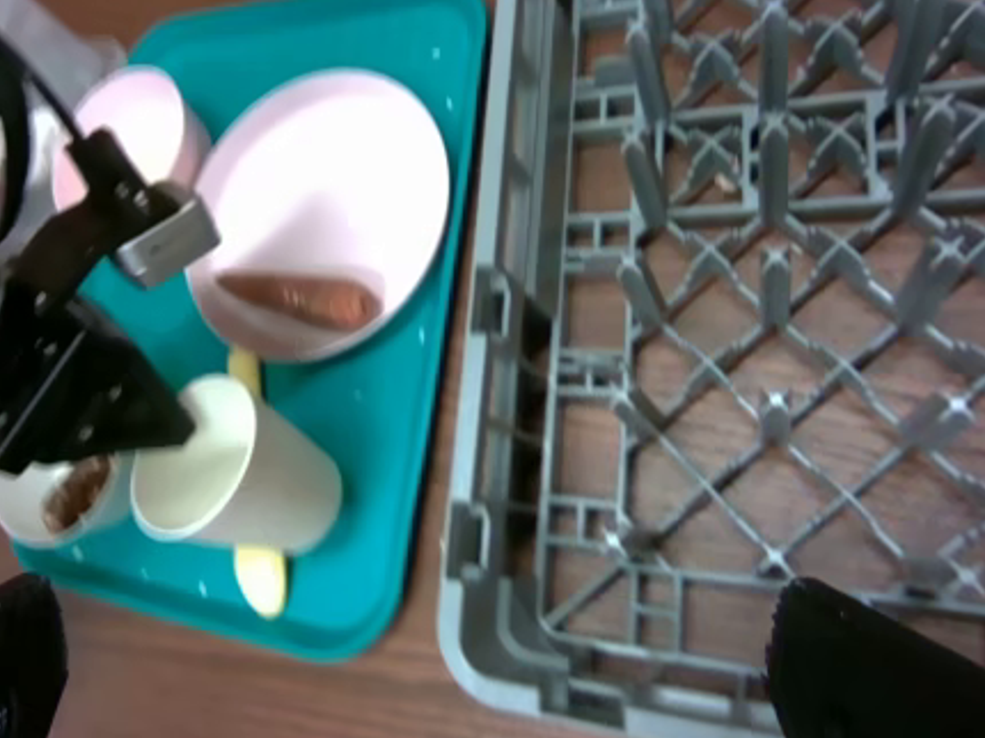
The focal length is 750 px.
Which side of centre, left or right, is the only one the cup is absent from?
right
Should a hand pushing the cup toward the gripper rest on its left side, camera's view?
yes
